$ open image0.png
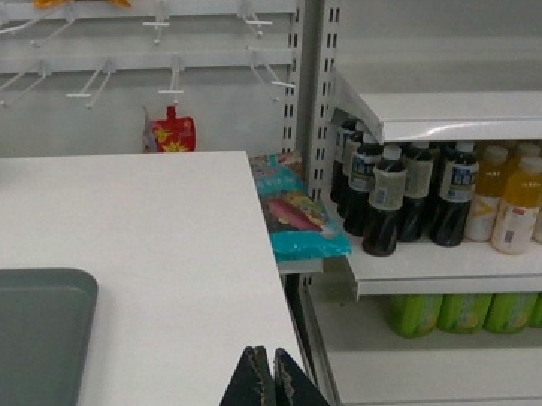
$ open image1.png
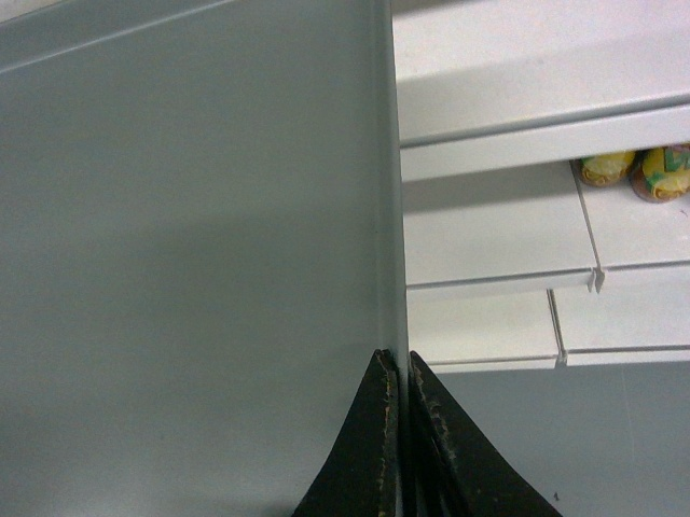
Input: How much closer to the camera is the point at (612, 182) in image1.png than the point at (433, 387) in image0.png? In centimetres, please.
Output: 63.5 centimeters
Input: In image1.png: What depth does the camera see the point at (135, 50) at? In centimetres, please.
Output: 18.4 centimeters
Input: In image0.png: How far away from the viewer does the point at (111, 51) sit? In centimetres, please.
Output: 112.4 centimeters
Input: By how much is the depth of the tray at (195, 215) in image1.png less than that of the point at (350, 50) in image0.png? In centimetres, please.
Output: 107.7 centimeters
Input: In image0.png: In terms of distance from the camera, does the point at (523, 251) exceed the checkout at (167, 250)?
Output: yep
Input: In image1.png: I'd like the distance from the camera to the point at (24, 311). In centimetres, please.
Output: 15.3 centimeters
